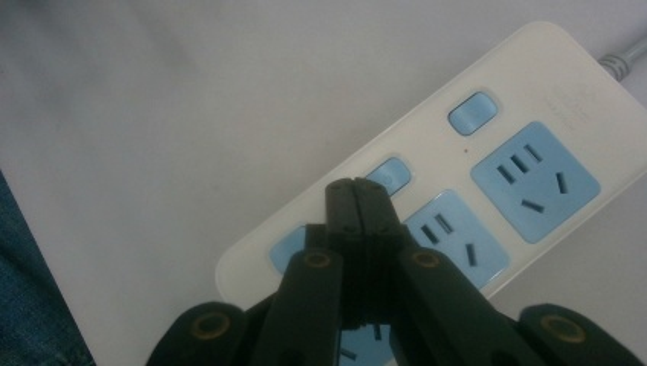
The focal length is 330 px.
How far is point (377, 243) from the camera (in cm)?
7.7
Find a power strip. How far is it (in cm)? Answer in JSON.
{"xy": [515, 151], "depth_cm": 12.2}
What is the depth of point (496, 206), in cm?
11.9
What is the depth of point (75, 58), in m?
0.173
